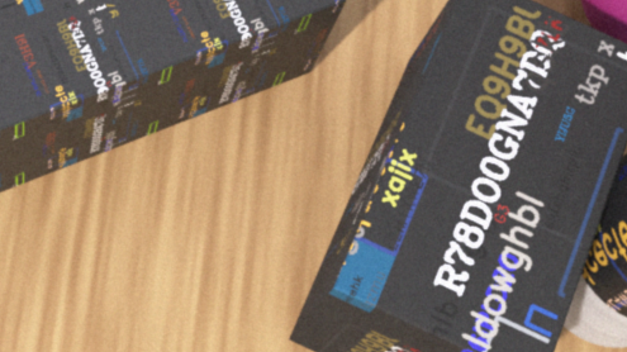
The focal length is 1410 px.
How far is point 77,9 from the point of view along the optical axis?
1.547 ft

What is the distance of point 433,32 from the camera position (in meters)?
0.511

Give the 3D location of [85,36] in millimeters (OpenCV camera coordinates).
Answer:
(-76, -47, 469)

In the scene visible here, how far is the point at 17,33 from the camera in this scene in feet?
1.525

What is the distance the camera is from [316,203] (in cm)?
53.9

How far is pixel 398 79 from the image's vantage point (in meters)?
0.562

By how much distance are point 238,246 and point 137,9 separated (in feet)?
0.337

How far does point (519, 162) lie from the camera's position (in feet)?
1.542

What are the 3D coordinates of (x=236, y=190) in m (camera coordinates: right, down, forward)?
(-0.029, 0.006, 0.535)

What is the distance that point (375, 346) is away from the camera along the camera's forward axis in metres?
0.483

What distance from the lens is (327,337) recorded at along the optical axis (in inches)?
19.55

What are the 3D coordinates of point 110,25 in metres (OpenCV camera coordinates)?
(-0.068, -0.051, 0.472)

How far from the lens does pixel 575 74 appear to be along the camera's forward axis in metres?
0.484
